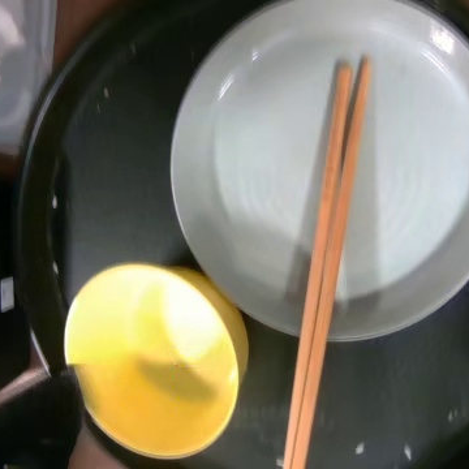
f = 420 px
Should the camera swing right or left to bring the shallow black tray near (409, 382) toward the centre of the view?
A: left
B: right
=> B
A person stands in front of the camera, facing it. Which of their hands, right or left, is farther from the shallow black tray near (409, 382)?
A: right
B: left
=> A
